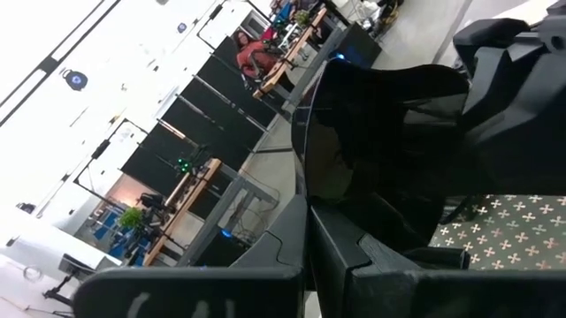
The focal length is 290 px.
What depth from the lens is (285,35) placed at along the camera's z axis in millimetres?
3510

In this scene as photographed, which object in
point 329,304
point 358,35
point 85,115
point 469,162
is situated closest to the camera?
point 329,304

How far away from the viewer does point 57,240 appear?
410.3 cm

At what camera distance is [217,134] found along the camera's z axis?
4.509 metres

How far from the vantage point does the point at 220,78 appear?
441.3cm

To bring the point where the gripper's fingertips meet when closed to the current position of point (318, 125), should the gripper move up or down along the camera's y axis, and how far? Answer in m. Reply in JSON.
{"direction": "up", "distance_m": 0.034}

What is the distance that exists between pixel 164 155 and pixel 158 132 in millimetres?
358

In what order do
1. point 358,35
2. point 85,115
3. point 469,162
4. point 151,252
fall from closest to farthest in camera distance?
point 469,162 → point 151,252 → point 358,35 → point 85,115

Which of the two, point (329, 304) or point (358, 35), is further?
point (358, 35)

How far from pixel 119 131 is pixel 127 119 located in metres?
0.194

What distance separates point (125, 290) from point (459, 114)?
152 mm

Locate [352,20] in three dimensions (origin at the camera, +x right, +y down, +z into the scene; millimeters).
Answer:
(856, -1787, 3609)

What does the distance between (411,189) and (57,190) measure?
512.8cm

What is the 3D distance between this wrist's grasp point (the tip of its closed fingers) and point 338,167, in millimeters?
28

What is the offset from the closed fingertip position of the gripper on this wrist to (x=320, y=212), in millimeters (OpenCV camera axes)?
(1, -3, -21)

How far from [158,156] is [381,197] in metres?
4.496

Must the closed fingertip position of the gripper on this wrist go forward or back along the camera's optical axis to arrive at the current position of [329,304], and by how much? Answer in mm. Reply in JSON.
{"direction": "back", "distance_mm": 34}

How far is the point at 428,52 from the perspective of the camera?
250.2 cm

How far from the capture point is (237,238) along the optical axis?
282.6 cm

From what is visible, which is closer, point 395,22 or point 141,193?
point 395,22

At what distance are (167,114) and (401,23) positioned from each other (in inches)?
133.79

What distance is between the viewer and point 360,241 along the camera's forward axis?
0.070 m

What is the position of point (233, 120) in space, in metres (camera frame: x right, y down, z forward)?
(-0.829, -0.654, 4.573)

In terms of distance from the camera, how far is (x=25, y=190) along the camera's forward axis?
3903 mm

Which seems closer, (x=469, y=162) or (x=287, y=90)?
(x=469, y=162)

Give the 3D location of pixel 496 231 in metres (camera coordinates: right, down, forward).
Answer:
(0.162, 0.054, 0.217)

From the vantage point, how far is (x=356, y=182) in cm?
13.3
